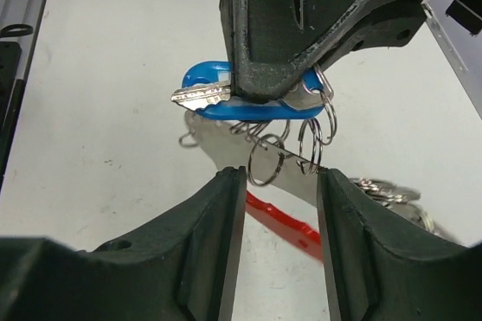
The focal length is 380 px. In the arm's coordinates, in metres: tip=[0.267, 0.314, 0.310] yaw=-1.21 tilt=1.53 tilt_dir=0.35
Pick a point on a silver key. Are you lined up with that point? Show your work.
Silver key: pixel (197, 96)
Spot straight below the gripper: (280, 176)
Gap right in the picture ≈ -0.034 m
Gap up in the picture ≈ 0.001 m
Picture right, in the arm's axes = (cos(yaw), sin(yaw)) = (cos(-1.21), sin(-1.21)) = (0.353, -0.936)
Picture up, in the arm's axes = (-sin(yaw), cos(yaw)) = (0.936, 0.353)
Move = gap right × picture right + gap up × picture up = -0.034 × (0.353, -0.936) + 0.001 × (0.936, 0.353) = (-0.011, 0.032) m
Target = tip + move = (0.267, 0.314) + (-0.011, 0.032) = (0.256, 0.346) m
Length of the move = √((-0.011)² + 0.032²) = 0.034 m
Lined up (within 0.02 m)? 0.034 ≥ 0.02, so no
